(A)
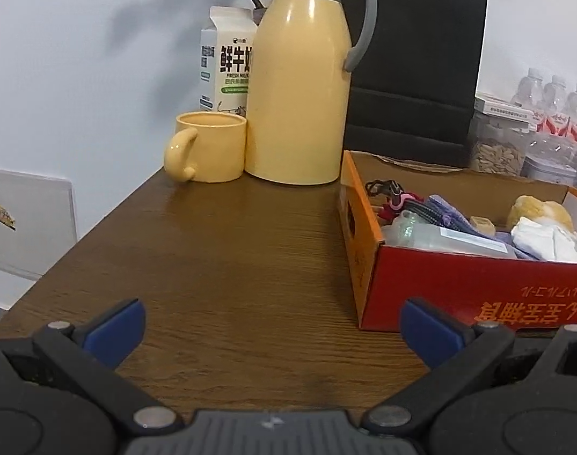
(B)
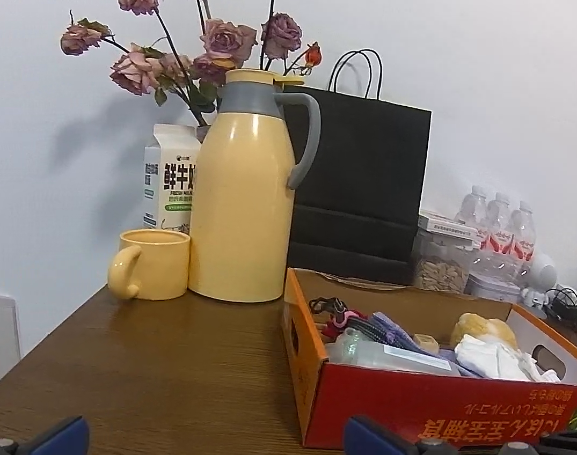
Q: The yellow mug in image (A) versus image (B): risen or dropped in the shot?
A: risen
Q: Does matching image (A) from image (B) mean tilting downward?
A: yes
